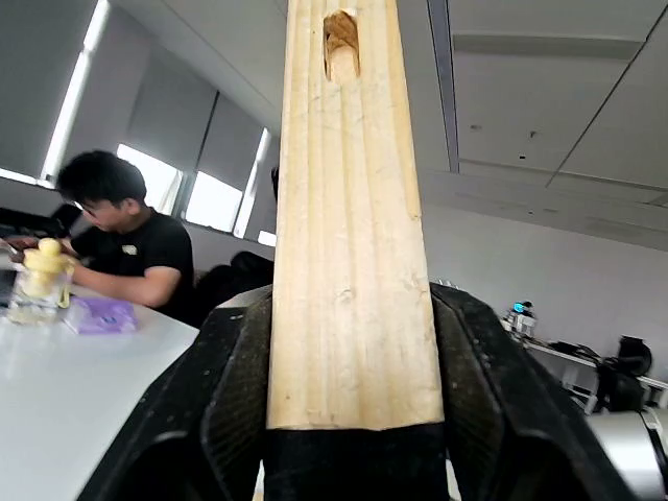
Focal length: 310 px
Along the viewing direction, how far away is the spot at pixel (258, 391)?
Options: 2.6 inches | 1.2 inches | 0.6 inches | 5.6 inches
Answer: 2.6 inches
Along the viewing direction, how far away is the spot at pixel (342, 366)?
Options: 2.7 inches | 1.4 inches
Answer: 2.7 inches
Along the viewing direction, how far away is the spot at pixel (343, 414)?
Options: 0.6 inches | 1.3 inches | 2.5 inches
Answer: 2.5 inches
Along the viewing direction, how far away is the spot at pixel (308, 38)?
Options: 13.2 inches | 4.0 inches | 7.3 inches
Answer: 4.0 inches
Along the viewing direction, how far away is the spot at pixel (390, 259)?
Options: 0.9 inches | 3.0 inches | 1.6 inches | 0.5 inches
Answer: 3.0 inches
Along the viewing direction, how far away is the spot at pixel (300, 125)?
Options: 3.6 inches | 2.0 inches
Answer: 3.6 inches
